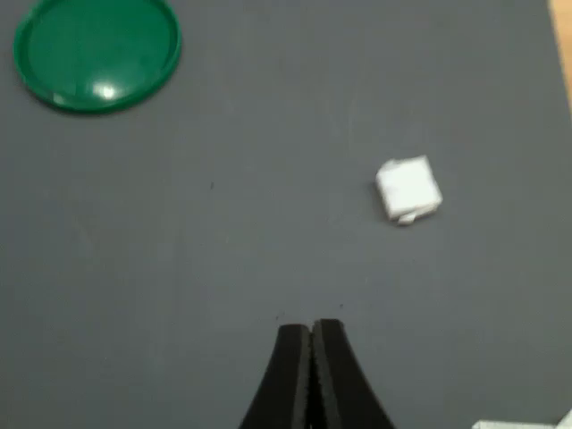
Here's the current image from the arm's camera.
Q: how much further is pixel [394, 123] than pixel [119, 336] from the cam
Report lengths in meters. Answer in a sentence.
A: That's about 0.039 m.
Q: So how far away from us is the terminal at pixel [408, 189] in this picture (meters)? Tell me briefly.
A: 0.255 m or so.
Q: The lid at pixel [98, 53] — depth (meters)? Answer in a sentence.
A: I'd estimate 0.293 m.
Q: Is pixel [17, 348] less than 0.44 m out from the lens? Reply YES or NO.
A: YES
Q: So how far away from us is pixel [205, 157] in this picture (meters)? Answer in a sentence.
A: Its depth is about 0.273 m.
